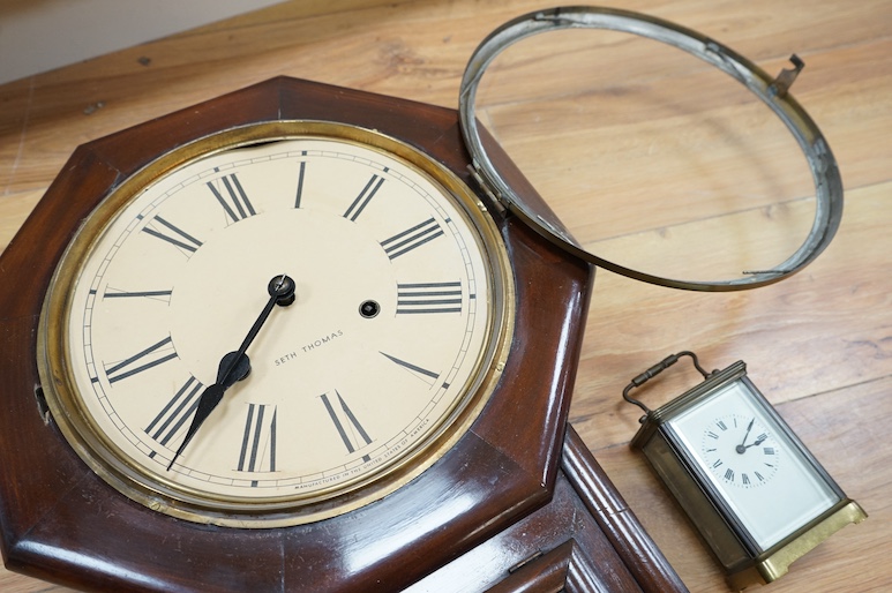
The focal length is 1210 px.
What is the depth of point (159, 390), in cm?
75.3
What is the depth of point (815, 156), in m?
0.914
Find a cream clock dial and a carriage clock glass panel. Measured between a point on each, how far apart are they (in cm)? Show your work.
Cream clock dial: at (263, 353), depth ≈ 76.6 cm
Carriage clock glass panel: at (751, 465), depth ≈ 81.1 cm
Difference in the image plane ≈ 32.9 cm
Depth difference = 81.1 − 76.6 = 4.5 cm
Distance = √(difference in the image plane² + depth difference²) = √(32.9² + 4.5²) = 33.2 cm
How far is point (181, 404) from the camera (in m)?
0.749
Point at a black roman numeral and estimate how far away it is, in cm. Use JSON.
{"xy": [141, 360], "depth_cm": 76.4}
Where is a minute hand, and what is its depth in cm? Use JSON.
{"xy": [237, 360], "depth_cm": 74.5}
